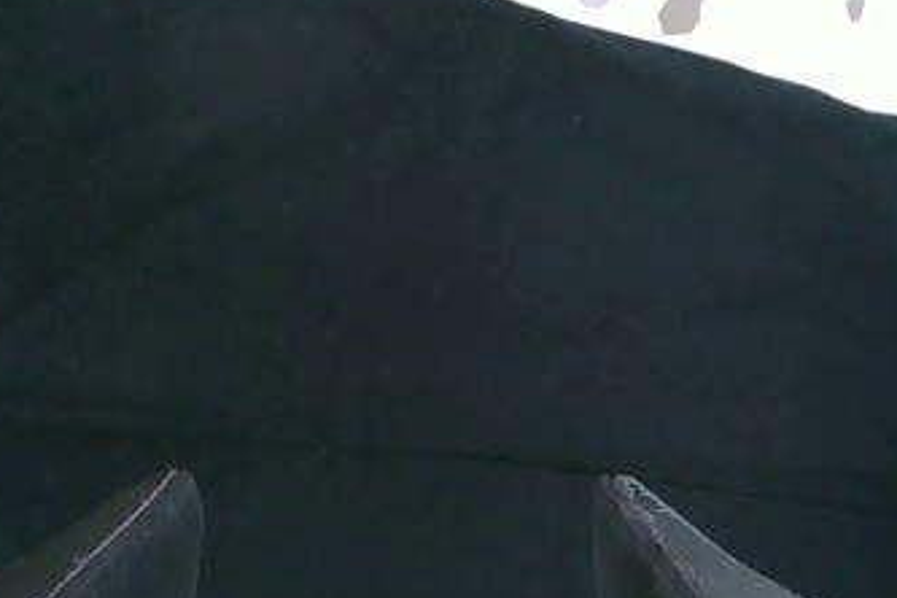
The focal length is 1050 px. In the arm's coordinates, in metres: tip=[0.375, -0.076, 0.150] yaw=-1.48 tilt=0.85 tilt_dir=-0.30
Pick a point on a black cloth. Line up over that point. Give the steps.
Black cloth: pixel (119, 195)
Where the gripper would land: (202, 378)
Error right in the picture: about -0.021 m
Error up in the picture: about 0.046 m
Picture right, in the arm's axes = (cos(yaw), sin(yaw)) = (cos(-1.48), sin(-1.48)) = (0.091, -0.996)
Picture up, in the arm's axes = (-sin(yaw), cos(yaw)) = (0.996, 0.091)
Move = error right * picture right + error up * picture up = -0.021 * (0.091, -0.996) + 0.046 * (0.996, 0.091) = (0.044, 0.025) m
Goal = tip + move = (0.375, -0.076) + (0.044, 0.025) = (0.419, -0.051) m
Distance to move = sqrt(0.044^2 + 0.025^2) = 0.051 m
Lined up before moving (within 0.02 m)? 0.051 >= 0.02, so no
